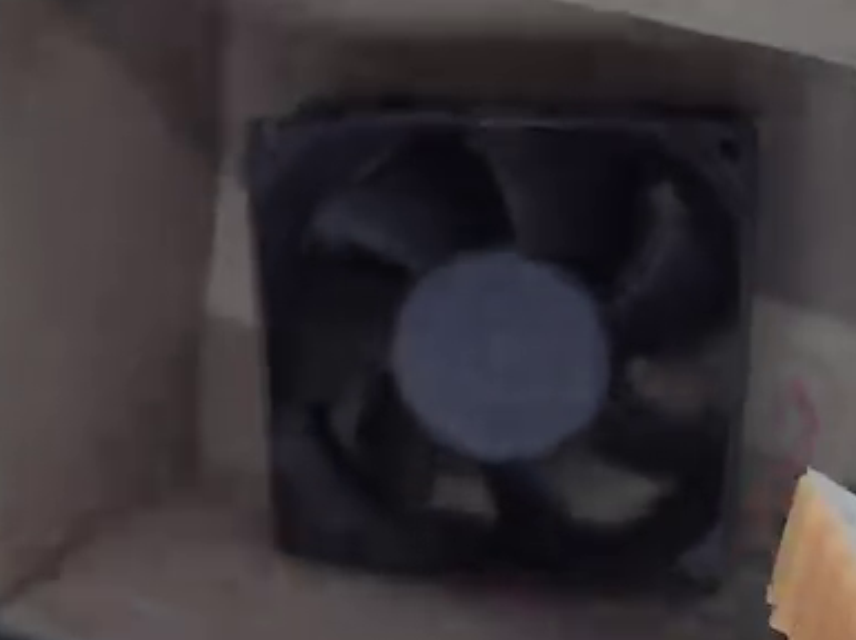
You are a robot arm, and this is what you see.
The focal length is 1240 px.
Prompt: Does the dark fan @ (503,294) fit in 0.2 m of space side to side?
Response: yes

